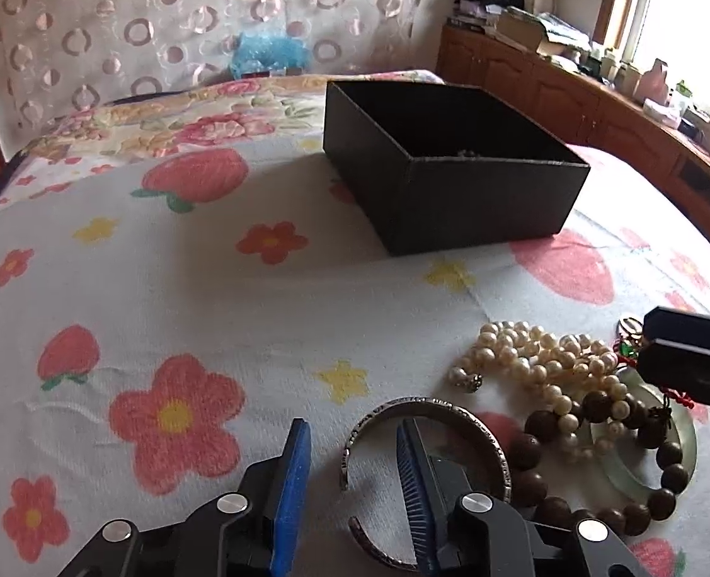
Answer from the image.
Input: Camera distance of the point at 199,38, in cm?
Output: 151.3 cm
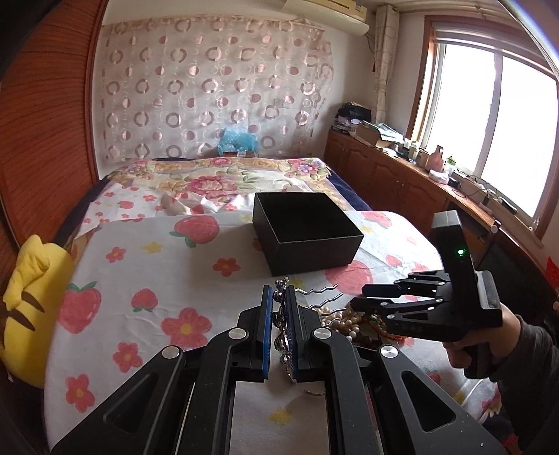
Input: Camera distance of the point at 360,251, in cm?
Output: 35.1 cm
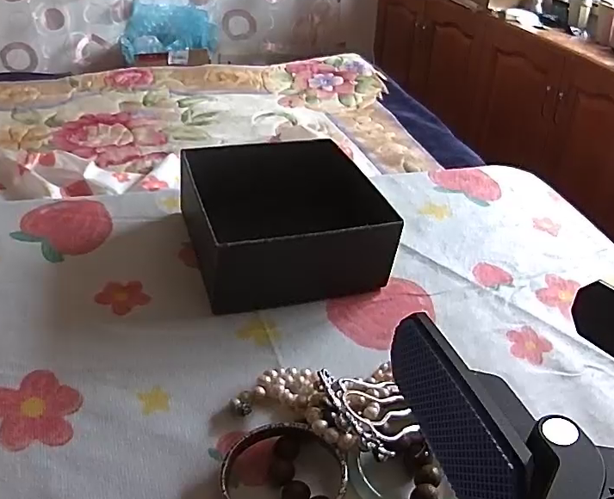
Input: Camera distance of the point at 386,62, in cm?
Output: 233.1 cm
